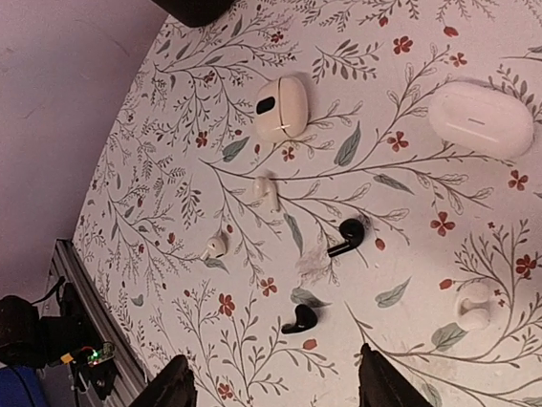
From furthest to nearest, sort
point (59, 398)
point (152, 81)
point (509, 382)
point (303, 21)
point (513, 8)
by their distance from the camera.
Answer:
point (59, 398) → point (152, 81) → point (303, 21) → point (513, 8) → point (509, 382)

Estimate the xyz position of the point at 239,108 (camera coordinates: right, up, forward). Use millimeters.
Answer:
(-30, 89, 297)

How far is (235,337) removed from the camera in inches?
9.82

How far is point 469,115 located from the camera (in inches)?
6.21

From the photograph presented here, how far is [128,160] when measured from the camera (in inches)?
15.95

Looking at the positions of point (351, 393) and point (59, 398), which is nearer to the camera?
point (351, 393)

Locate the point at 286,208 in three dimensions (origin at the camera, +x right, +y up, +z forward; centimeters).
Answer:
(1.2, -0.4, 24.6)

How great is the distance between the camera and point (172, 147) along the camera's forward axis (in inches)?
13.75

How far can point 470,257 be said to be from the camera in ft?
0.537

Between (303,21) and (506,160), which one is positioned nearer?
(506,160)

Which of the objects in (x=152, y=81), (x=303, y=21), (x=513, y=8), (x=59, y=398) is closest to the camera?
(x=513, y=8)

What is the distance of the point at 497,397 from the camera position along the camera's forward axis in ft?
0.438

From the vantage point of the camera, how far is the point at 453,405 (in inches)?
5.81

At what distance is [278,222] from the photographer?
0.248 m

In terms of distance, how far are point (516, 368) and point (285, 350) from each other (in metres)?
0.157

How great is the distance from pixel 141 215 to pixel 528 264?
36.7cm

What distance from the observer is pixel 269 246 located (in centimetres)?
24.8

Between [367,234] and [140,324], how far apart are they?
26.5 cm

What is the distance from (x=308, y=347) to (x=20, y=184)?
52.6cm

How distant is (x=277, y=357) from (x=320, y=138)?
0.550 ft

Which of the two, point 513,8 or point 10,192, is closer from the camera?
point 513,8

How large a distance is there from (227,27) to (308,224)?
0.258 meters

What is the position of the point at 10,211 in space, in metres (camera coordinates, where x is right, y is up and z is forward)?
(-0.456, -0.015, 0.444)
